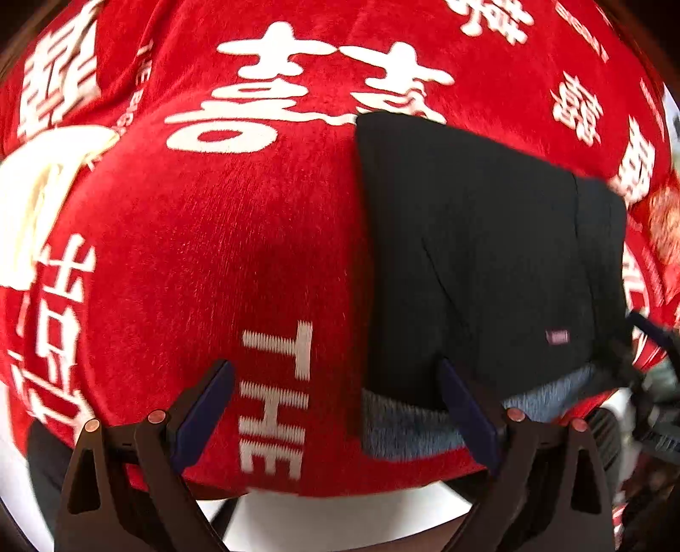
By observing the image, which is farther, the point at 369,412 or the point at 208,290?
the point at 208,290

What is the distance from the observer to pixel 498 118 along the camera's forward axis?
32.6 centimetres

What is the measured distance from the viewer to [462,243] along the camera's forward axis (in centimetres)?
13.4

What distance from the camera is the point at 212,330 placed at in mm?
140

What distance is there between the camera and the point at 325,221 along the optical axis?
0.171m

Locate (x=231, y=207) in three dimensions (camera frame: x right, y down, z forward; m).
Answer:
(-0.072, -0.057, 0.167)

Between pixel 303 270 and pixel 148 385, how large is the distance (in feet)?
0.410

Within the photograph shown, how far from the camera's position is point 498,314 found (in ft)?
0.405

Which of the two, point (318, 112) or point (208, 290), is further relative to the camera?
point (318, 112)

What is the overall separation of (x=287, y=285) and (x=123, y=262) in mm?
126

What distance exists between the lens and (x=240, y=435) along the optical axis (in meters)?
0.128

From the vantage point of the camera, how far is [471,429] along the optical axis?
0.074 metres

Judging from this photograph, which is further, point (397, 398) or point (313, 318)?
point (313, 318)

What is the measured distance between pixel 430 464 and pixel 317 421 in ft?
0.278

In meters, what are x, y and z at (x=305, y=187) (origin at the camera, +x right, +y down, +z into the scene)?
(-0.021, -0.074, 0.181)

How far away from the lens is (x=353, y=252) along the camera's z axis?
0.165m

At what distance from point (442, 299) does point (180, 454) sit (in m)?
0.132
